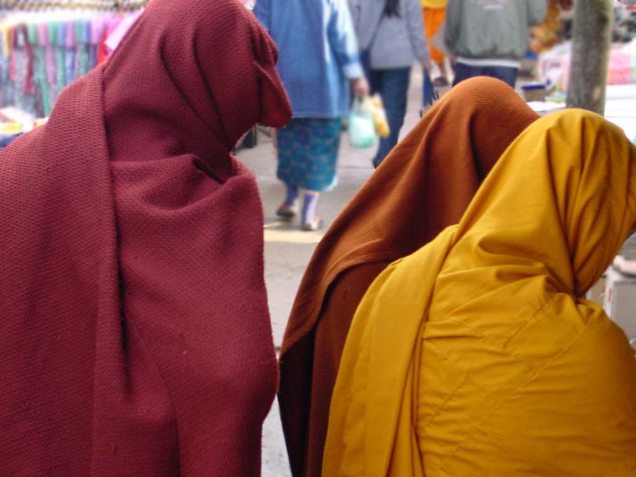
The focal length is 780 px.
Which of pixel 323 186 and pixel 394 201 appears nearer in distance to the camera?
pixel 394 201

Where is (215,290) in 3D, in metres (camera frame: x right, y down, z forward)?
(-0.20, 0.10, 1.50)

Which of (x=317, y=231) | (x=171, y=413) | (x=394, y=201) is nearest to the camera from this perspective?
(x=171, y=413)

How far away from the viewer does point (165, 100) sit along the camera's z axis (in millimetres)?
1650

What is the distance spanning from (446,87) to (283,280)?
154 cm

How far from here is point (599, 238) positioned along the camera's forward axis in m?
1.60

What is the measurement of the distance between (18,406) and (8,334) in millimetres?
139

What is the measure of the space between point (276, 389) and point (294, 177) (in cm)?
393

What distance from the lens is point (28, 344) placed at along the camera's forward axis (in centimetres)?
149

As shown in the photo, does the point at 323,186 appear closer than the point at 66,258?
No

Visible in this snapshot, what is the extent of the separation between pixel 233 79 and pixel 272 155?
5754 mm

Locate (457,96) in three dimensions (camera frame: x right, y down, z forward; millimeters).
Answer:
(358, -364, 2002)

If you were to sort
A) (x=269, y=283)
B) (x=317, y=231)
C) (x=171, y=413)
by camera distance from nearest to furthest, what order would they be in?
(x=171, y=413), (x=269, y=283), (x=317, y=231)

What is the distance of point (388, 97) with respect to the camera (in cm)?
562

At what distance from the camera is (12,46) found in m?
4.75

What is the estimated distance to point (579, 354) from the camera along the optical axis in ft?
4.68

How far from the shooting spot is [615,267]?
286 centimetres

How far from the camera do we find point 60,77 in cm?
482

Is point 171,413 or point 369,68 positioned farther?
point 369,68

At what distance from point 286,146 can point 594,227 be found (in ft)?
12.5

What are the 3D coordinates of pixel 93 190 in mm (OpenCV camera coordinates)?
(-436, -93, 1515)

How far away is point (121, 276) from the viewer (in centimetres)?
151

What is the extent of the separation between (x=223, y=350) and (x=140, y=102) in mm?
555
